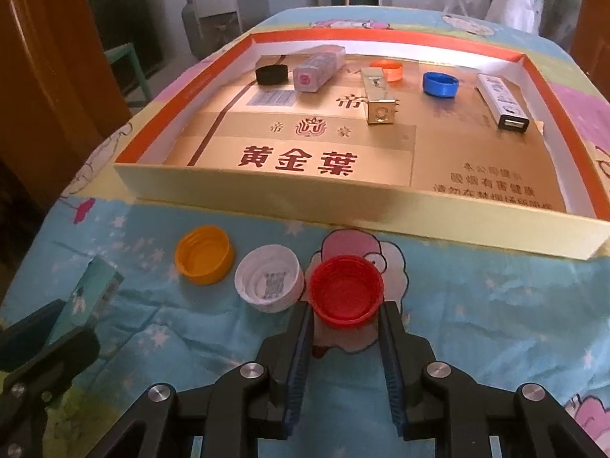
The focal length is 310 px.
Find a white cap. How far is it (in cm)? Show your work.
Position in the image: (268, 278)
Edge pixels: (238, 295), (300, 264)
Apparent span = √((300 − 238)² + (295 − 264)²) = 69 px
Actual span ≈ 3.1 cm
Depth = focal length × actual span / apparent span = 310 × 3.1 / 69 = 13.9 cm
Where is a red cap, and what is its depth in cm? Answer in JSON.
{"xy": [347, 291], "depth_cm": 13.1}
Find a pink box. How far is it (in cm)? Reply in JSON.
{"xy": [314, 74], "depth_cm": 22.5}
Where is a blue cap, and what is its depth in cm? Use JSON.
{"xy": [439, 84], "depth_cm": 21.9}
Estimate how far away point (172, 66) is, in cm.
204.6
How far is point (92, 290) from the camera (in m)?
0.104
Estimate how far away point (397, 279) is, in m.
0.140
